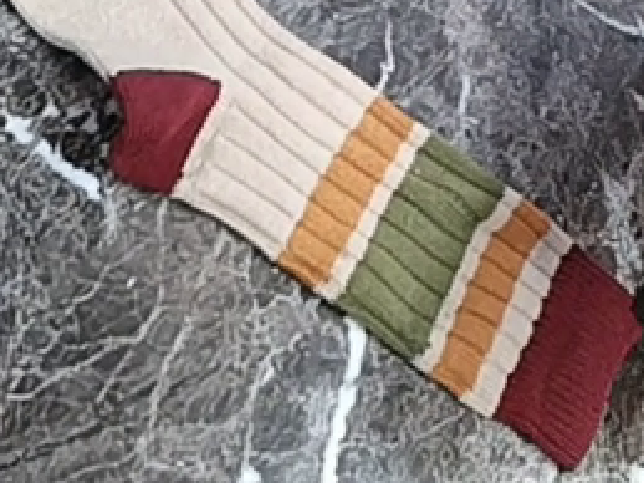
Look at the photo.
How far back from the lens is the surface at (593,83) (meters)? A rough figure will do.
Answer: 0.35
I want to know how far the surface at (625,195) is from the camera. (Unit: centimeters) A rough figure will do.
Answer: 33
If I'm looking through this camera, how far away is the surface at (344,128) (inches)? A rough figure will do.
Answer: 11
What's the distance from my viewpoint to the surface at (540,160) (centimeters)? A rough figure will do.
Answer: 32
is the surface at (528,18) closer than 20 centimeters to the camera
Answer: no
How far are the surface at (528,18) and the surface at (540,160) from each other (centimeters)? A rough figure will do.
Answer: 7
